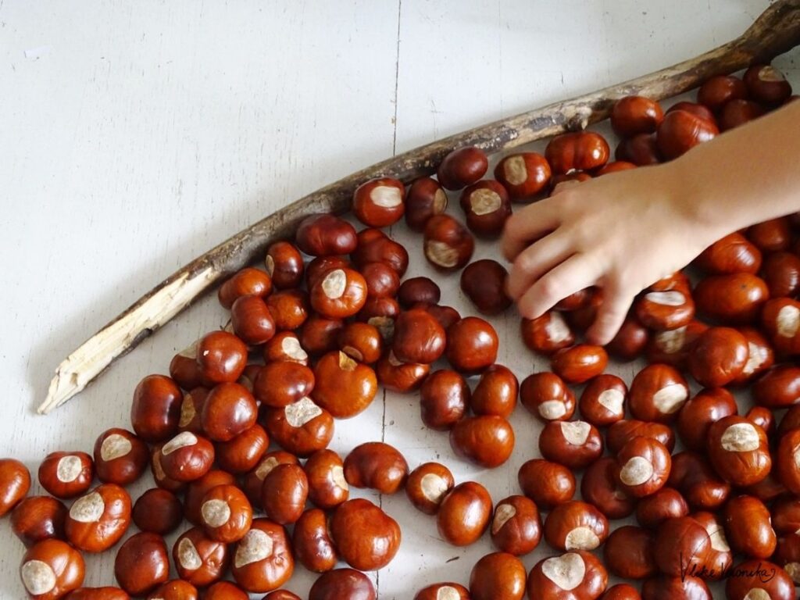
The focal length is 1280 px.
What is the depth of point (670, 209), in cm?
53.5
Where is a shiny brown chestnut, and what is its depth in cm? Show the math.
Location: (376, 467)
Edges: (344, 462), (407, 473)
Size in the image = √((407 - 344)² + (473 - 462)²) = 64 px
True size ≈ 2.9 cm
Depth = focal length · true size / size in the image = 1280 · 2.9 / 64 = 58.0 cm
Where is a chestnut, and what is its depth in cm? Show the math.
Location: (262, 558)
Edges: (254, 591), (272, 522)
Size in the image = √((272 - 254)² + (591 - 522)²) = 71 px
True size ≈ 3.1 cm
Depth = focal length · true size / size in the image = 1280 · 3.1 / 71 = 55.9 cm
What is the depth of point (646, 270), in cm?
54.6
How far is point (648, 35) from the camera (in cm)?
70.1
